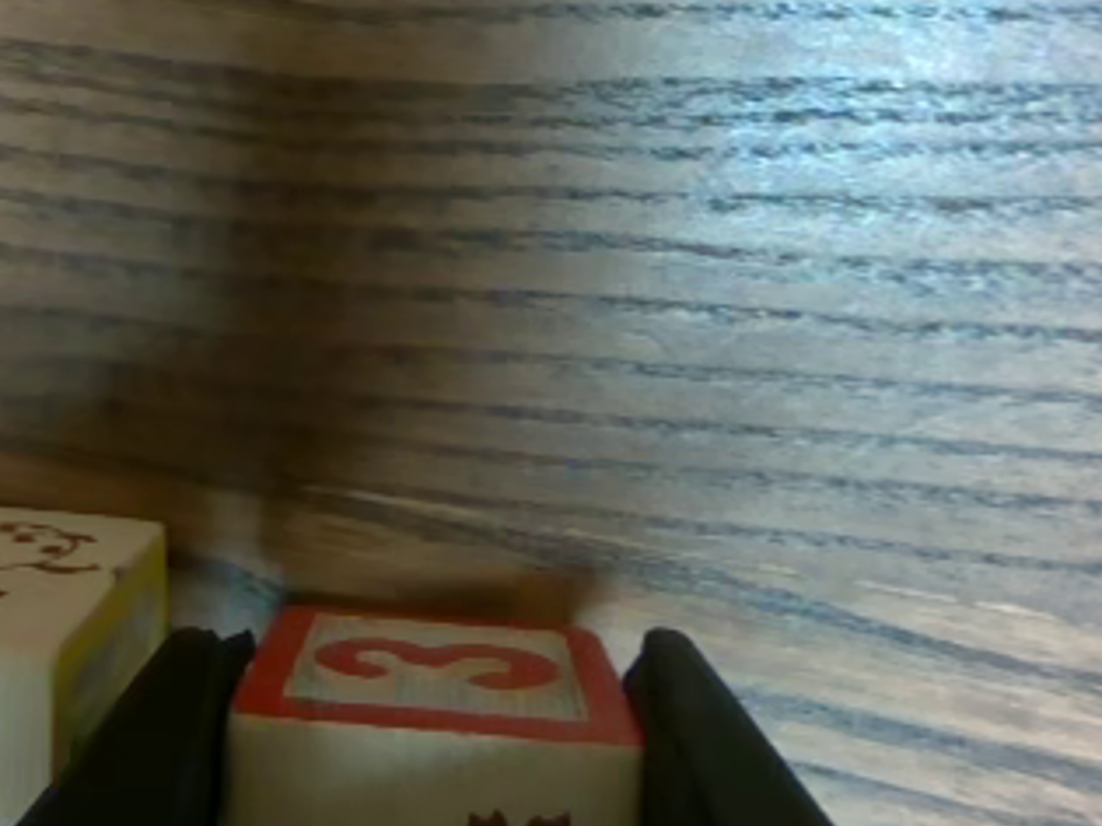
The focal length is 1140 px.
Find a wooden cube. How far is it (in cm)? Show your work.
Location: (432, 736)
Opposite edges: (229, 768), (638, 768)
Span in the image = 638 - 229 = 409 px
True span ≈ 2.8 cm
Distance = focal length × true span / span in the image = 1140 × 2.8 / 409 = 7.8 cm
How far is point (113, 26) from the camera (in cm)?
10.7
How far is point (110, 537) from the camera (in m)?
0.108
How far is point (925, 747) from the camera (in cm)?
10.9
